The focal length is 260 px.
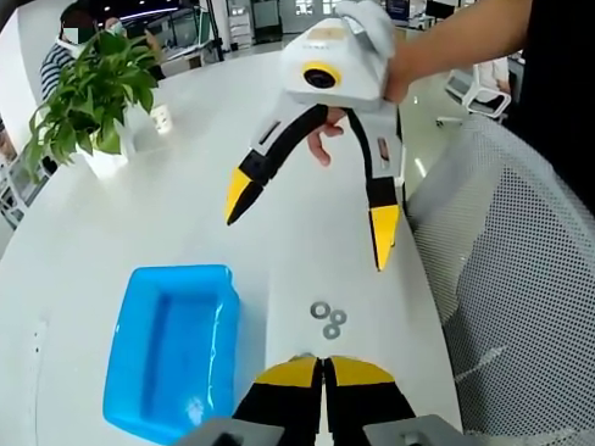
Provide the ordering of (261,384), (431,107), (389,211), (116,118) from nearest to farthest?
(261,384)
(389,211)
(116,118)
(431,107)

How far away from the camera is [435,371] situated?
7.11 inches

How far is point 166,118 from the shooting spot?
595mm

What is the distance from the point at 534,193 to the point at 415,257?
0.154 metres

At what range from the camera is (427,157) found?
160.3cm

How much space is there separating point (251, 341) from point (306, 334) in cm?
5.4

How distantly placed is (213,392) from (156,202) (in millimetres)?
343

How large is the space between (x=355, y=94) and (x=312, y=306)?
0.642 ft

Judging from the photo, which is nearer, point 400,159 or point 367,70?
point 367,70

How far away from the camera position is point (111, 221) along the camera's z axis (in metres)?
0.387

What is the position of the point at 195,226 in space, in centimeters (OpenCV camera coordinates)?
(-14.5, 0.3, 34.5)

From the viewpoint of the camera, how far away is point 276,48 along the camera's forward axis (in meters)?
4.407

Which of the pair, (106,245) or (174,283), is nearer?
(174,283)

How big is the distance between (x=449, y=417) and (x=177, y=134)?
2.419ft

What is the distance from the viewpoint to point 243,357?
21.6 cm

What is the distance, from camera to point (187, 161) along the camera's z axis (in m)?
0.475

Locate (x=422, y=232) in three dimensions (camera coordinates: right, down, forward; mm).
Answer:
(160, 10, 303)

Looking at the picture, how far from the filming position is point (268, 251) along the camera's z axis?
0.300 meters

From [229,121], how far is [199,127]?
8.4 cm

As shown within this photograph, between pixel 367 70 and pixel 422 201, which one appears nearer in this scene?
pixel 367 70

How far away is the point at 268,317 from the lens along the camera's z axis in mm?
243

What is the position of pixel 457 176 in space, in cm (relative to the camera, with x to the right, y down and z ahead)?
(18.3, -5.8, 25.3)

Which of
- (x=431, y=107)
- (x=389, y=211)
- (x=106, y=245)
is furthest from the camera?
(x=431, y=107)
